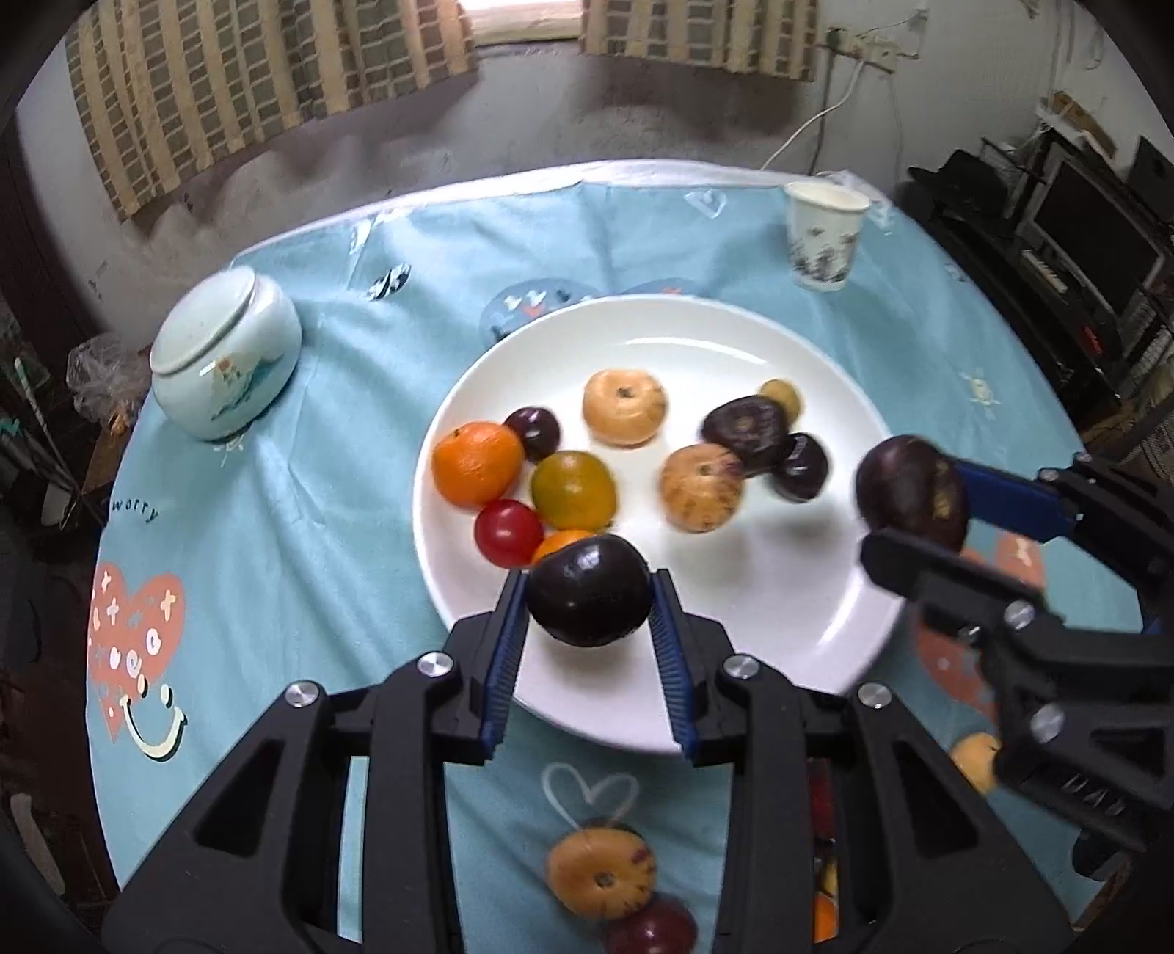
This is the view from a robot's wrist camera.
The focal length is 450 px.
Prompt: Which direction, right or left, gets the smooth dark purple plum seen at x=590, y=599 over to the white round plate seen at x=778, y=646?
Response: Right.

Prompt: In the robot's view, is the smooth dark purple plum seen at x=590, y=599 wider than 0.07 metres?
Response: No.

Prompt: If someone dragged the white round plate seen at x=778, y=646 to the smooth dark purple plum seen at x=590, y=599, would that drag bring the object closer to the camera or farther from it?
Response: Closer.

